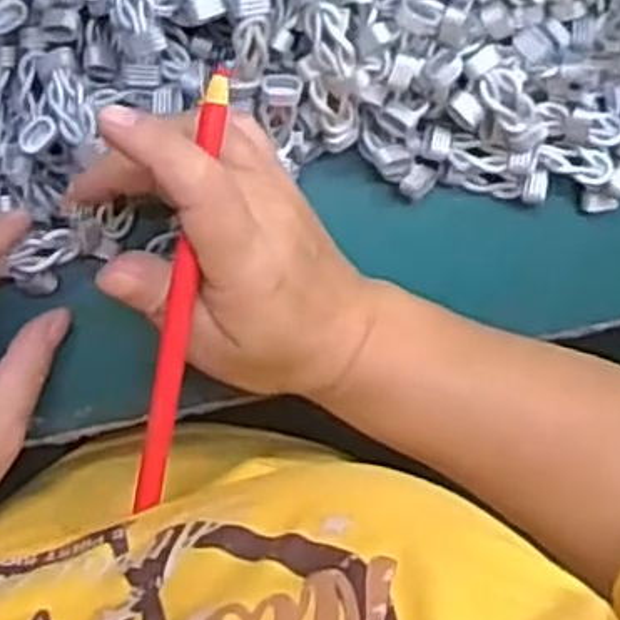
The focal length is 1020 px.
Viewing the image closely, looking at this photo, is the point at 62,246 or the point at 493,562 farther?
the point at 62,246

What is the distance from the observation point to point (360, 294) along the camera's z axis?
0.39m

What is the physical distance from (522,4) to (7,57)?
0.20 metres

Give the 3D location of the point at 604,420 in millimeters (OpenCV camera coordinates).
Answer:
(105, 39, 382)

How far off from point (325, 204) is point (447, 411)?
0.329 feet

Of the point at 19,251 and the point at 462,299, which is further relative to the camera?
the point at 462,299

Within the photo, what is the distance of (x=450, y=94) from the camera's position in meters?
0.40

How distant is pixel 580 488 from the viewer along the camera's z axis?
372mm

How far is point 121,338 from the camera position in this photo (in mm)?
424

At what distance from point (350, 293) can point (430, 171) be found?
71 millimetres

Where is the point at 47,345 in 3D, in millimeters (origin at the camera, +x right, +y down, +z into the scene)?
(-103, 14, 394)

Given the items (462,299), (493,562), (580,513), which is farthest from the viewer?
(462,299)

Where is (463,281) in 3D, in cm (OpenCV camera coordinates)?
(6.4, -1.2, 43.6)

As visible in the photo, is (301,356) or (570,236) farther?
(570,236)

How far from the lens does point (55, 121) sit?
377 millimetres

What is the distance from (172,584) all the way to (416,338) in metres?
0.14

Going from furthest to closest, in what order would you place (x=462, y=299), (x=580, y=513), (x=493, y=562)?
(x=462, y=299) → (x=580, y=513) → (x=493, y=562)

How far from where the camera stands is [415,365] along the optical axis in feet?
1.28

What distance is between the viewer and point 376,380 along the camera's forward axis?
388 mm

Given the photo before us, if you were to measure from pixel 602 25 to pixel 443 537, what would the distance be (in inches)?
8.69

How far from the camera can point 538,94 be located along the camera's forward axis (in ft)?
1.36

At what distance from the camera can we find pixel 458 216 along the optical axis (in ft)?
1.43

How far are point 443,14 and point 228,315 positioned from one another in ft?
0.46
